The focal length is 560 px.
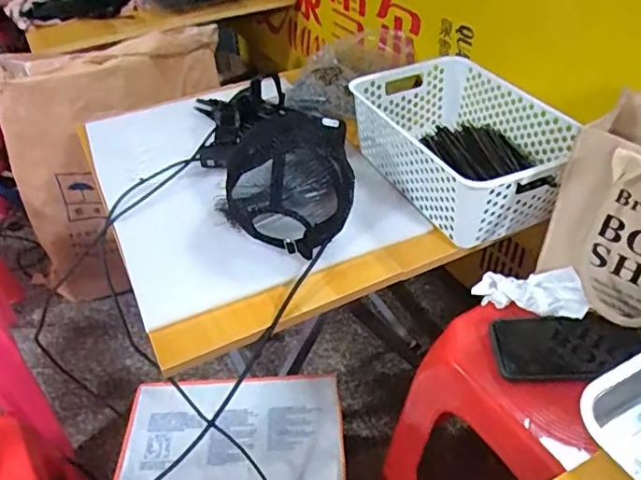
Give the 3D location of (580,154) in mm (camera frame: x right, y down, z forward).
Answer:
(266, -88, 569)

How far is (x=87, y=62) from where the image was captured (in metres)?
1.028

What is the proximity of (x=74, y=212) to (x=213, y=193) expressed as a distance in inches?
21.50

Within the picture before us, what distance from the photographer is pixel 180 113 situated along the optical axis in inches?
37.03

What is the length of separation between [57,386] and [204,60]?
752 mm

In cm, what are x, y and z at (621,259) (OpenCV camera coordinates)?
(32.2, 2.0, 59.4)

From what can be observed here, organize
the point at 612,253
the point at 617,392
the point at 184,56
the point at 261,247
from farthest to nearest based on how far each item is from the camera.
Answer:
the point at 184,56 → the point at 261,247 → the point at 612,253 → the point at 617,392

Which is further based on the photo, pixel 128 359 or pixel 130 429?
pixel 128 359

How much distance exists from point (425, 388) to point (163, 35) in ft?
2.826

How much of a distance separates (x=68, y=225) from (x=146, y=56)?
0.401 meters

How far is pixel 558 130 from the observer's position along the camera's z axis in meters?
0.743

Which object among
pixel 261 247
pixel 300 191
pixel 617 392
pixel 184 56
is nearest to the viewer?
pixel 617 392

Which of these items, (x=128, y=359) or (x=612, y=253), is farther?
(x=128, y=359)

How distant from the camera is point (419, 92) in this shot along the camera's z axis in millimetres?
872

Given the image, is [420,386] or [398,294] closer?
[420,386]

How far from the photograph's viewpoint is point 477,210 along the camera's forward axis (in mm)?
646

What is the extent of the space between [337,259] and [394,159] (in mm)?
174

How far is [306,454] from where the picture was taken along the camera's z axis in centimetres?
82.5

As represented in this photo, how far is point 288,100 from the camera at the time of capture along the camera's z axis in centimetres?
94.9

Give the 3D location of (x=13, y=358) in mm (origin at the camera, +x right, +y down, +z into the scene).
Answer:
(-484, 187, 877)

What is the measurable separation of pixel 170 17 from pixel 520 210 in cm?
88.9

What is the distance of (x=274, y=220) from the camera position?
73.8cm

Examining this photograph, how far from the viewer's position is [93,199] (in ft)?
3.790
